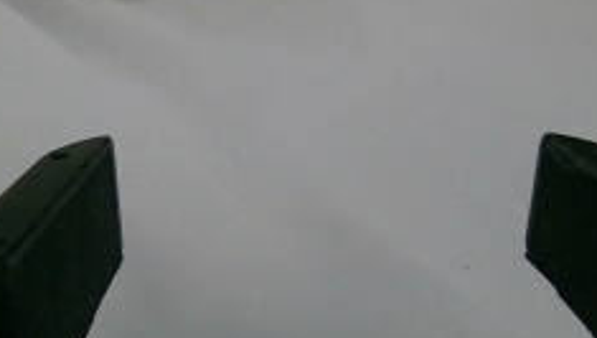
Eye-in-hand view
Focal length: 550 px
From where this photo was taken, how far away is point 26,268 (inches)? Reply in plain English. Point 26,268 is at a depth of 2.6 in.
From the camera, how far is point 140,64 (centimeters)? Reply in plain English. From where the picture was taken, point 140,64 is about 21.1 cm away.
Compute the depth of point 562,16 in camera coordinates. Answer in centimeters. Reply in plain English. Point 562,16 lies at roughly 33.8 cm from the camera.
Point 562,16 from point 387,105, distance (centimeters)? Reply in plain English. Measured in 3D, the distance from point 562,16 to point 387,105 is 17.2 cm.
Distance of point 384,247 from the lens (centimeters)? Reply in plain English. The camera is separated from point 384,247 by 19.4 cm.
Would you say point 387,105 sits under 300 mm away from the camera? Yep
